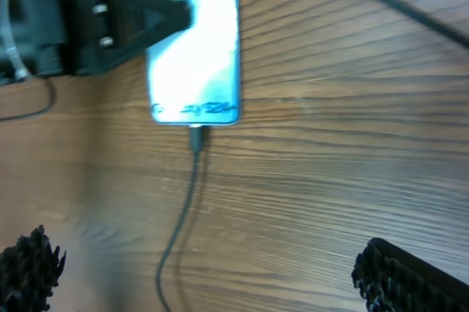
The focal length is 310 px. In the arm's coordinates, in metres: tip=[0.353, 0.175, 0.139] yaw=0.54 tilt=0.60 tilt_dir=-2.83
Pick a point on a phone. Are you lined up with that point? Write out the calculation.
Phone: pixel (193, 60)
Spot straight below the gripper: (336, 137)
Error right in the picture ≈ -0.116 m
Error up in the picture ≈ 0.048 m
Picture right, in the arm's axes = (cos(yaw), sin(yaw)) = (cos(0.54), sin(0.54)) = (0.858, 0.514)
Picture up, in the arm's axes = (-sin(yaw), cos(yaw)) = (-0.514, 0.858)
Move = error right × picture right + error up × picture up = -0.116 × (0.858, 0.514) + 0.048 × (-0.514, 0.858) = (-0.124, -0.018) m
Goal = tip + move = (0.353, 0.175) + (-0.124, -0.018) = (0.229, 0.157) m
Distance to move = √((-0.124)² + (-0.018)²) = 0.125 m
Lined up (within 0.02 m)? 0.125 ≥ 0.02, so no
